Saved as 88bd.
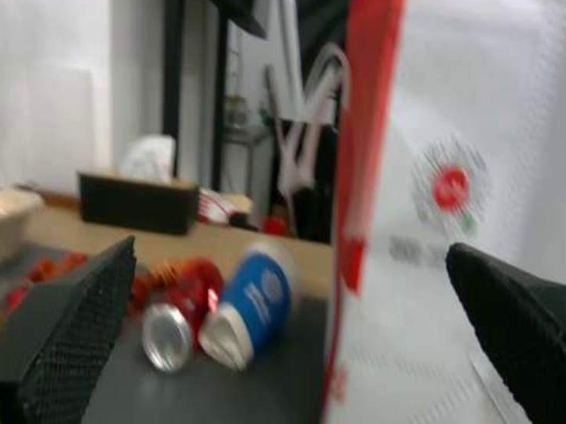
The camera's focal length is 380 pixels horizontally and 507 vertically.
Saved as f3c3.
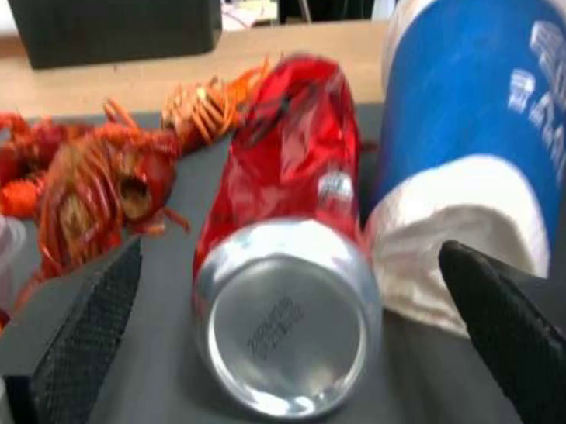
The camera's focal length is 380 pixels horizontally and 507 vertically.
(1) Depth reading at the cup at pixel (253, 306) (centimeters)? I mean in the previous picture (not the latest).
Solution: About 42.4 cm
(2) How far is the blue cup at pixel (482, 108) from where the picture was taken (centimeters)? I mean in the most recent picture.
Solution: About 13.7 cm
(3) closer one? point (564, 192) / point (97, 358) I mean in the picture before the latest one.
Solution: Point (97, 358)
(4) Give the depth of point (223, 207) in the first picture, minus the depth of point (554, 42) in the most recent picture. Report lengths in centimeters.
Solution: 123.0 cm
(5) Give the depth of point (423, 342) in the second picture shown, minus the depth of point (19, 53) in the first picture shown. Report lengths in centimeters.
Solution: -68.5 cm
